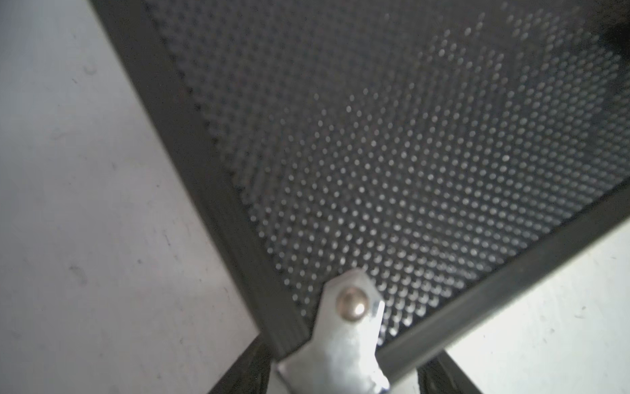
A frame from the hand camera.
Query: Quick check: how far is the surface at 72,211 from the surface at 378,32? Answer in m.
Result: roughly 0.13 meters
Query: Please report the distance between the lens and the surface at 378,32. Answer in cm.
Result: I'd estimate 8 centimeters.
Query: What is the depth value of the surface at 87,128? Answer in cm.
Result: Approximately 9 centimeters.
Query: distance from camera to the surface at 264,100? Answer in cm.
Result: Depth: 7 centimeters.
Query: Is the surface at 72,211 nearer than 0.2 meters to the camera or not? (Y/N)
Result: Y
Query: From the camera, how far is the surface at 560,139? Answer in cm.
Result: About 9 centimeters from the camera.
